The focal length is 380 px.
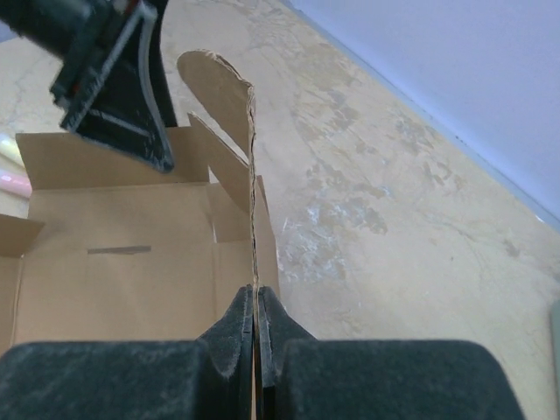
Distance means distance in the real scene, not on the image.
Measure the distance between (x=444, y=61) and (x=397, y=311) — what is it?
35.9 cm

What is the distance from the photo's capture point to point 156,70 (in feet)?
1.039

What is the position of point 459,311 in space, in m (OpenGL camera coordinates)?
(0.192, -0.109, -0.412)

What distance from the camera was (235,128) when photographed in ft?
0.574

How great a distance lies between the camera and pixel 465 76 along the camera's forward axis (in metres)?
0.529

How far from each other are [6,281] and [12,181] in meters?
0.160

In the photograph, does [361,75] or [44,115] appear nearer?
[44,115]

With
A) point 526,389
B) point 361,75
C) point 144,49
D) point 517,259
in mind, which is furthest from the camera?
point 361,75

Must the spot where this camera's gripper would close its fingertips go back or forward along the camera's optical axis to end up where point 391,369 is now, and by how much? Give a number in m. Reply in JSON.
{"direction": "back", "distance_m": 0.115}

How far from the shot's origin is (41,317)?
0.331 meters

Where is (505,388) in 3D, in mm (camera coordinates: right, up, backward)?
(19, -15, -32)

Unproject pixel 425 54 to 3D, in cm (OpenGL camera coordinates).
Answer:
(21.1, 22.5, -56.1)

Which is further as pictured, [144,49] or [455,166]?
[455,166]

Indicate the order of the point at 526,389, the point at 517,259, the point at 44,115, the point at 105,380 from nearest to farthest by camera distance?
the point at 105,380 → the point at 526,389 → the point at 517,259 → the point at 44,115

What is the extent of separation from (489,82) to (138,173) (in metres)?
0.453

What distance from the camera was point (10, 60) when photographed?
567mm

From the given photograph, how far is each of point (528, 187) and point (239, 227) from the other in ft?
1.321

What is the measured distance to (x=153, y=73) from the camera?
317 mm

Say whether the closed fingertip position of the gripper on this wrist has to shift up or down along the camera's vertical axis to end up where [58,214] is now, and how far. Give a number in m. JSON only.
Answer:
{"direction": "up", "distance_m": 0.023}

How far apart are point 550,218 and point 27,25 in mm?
582

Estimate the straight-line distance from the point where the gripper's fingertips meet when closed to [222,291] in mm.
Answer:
216

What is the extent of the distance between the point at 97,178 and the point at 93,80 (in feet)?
0.491

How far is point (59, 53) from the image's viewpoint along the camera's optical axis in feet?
0.813

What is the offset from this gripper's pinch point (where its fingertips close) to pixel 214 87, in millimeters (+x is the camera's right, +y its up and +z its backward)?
(-20, 82, -19)

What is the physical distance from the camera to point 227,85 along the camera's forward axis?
0.160 m

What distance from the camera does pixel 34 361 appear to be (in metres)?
0.032
